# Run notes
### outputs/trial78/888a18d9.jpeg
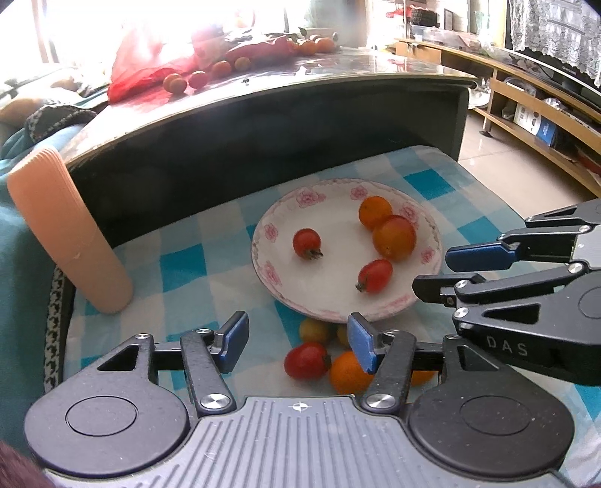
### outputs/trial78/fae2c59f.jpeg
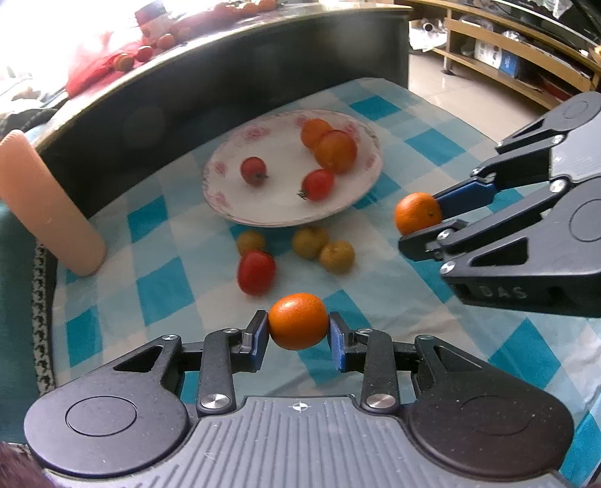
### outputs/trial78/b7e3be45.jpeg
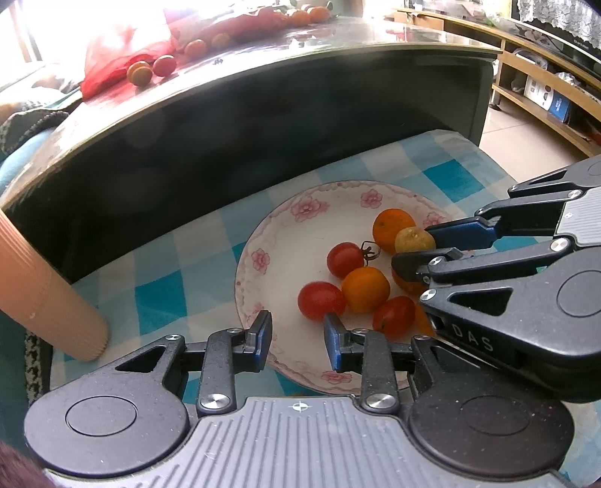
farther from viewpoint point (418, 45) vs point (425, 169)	Point (425, 169)
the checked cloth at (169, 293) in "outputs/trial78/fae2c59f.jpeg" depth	9.3 inches
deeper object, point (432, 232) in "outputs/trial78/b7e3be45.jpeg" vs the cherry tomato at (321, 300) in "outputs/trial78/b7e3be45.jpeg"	The cherry tomato at (321, 300) in "outputs/trial78/b7e3be45.jpeg"
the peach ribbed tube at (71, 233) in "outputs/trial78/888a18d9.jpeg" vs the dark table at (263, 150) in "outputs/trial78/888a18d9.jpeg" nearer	The peach ribbed tube
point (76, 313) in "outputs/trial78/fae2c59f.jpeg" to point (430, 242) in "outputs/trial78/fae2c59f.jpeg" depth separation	3.6 inches
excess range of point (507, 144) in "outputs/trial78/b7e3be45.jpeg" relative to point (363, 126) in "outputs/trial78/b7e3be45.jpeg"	20.1 inches
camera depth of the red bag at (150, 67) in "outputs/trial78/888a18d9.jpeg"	19.7 inches
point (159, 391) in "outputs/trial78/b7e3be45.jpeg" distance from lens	2.4 inches
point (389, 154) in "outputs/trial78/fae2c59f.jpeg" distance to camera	11.5 inches
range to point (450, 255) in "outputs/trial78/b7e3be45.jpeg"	4.7 inches
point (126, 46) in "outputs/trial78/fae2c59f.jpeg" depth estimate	18.2 inches
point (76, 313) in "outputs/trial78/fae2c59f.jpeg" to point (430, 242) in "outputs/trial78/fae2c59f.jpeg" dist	13.4 inches
